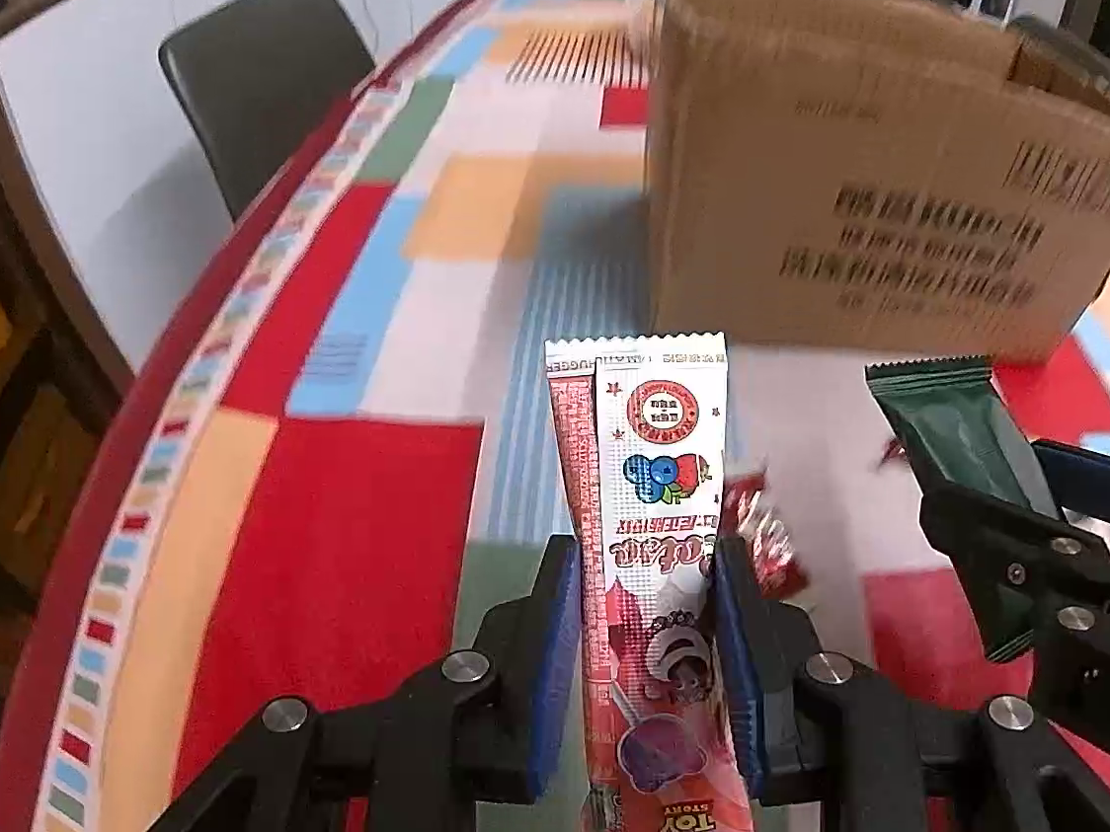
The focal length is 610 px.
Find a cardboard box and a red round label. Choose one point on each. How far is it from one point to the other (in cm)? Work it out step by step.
Cardboard box: pixel (869, 169), depth: about 20.2 cm
Red round label: pixel (661, 410), depth: about 11.5 cm
Gap across the image: about 11.9 cm
Depth gap = 20.2 - 11.5 = 8.7 cm
Distance = sqrt(gap across the image^2 + depth gap^2) = sqrt(11.9^2 + 8.7^2) = 14.7 cm
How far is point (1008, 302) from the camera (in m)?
0.252
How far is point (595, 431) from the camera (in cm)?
11.5
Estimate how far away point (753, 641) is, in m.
0.082
